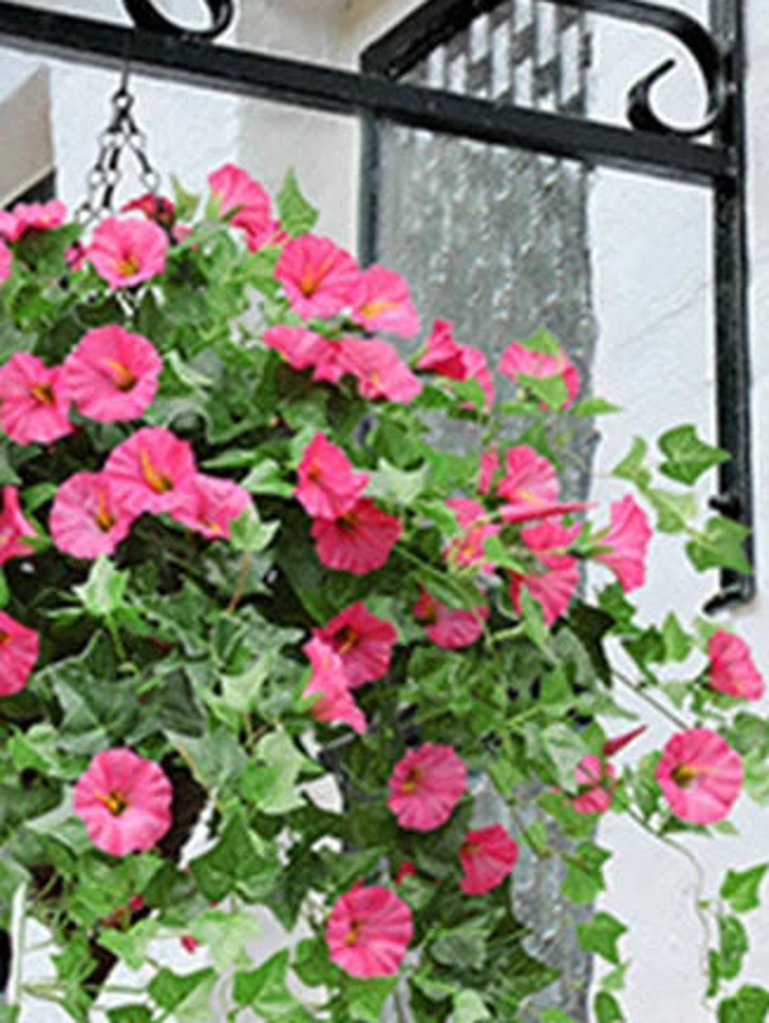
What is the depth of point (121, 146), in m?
2.783
